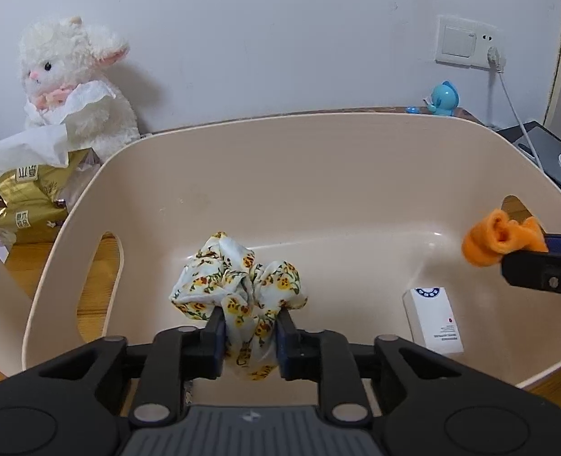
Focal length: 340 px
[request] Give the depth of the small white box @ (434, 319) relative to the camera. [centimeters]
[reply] 21.8 cm
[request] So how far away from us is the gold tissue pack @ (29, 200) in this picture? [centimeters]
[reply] 29.2 cm
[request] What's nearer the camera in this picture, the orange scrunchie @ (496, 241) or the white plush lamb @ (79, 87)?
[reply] the orange scrunchie
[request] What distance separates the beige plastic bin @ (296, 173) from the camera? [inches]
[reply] 10.1 in
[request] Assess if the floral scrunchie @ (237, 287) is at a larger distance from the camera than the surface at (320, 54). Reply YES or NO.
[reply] NO
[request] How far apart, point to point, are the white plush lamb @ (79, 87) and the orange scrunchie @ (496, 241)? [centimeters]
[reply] 42.1 cm
